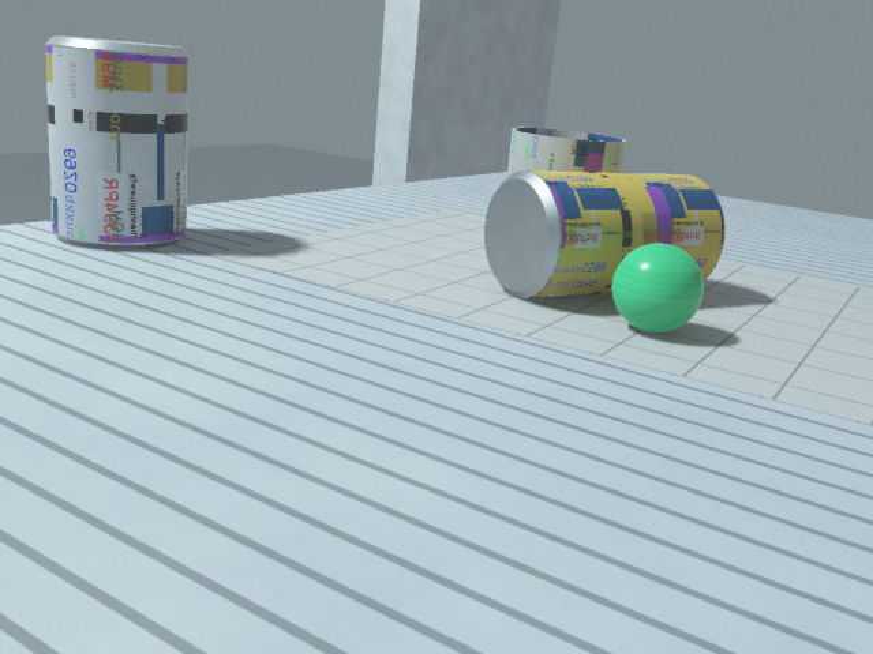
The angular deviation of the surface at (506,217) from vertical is 0°.
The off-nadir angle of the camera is 73°.
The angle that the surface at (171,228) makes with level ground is 90°.
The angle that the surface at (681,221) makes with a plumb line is 23°.
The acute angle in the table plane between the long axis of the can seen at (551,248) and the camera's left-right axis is 29°.
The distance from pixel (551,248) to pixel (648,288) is 2.1 inches.
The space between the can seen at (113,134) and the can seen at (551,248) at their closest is 6.9 inches.
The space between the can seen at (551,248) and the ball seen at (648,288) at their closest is 0.6 inches.
